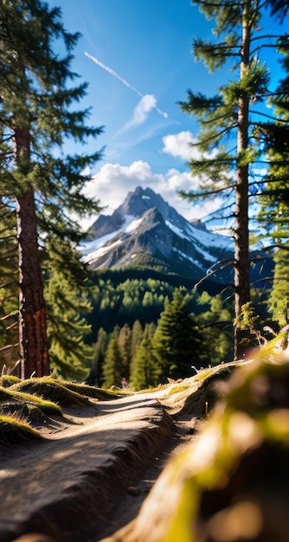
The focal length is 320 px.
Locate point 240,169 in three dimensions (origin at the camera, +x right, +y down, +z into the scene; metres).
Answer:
(3.39, -3.61, 11.35)

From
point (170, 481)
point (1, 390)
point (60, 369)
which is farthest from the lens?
point (60, 369)

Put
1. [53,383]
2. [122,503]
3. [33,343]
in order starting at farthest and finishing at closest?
[33,343] > [53,383] > [122,503]

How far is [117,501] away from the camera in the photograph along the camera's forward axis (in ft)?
7.32

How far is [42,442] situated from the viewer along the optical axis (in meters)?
4.05

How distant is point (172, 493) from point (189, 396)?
5635mm

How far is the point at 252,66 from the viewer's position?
10789 mm

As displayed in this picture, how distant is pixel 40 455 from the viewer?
3.22m

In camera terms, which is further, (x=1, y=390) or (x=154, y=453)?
(x=1, y=390)

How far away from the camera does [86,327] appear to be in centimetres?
1823

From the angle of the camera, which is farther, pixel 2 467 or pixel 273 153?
pixel 273 153

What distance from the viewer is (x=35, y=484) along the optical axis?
2.30 m

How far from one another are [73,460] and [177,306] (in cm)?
2965

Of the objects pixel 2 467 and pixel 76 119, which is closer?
pixel 2 467

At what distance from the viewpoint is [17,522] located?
59.5 inches

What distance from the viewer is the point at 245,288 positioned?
36.4 feet

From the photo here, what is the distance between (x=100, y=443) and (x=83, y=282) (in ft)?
34.9

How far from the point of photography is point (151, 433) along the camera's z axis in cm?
371

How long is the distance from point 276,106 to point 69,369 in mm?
15492

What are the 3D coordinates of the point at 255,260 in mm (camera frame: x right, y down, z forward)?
(3784, -368, 10883)

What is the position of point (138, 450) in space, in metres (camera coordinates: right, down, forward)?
(-0.06, 1.77, 3.16)

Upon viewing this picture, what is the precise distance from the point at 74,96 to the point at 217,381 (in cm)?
1143

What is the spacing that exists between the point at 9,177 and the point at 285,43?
10816 mm
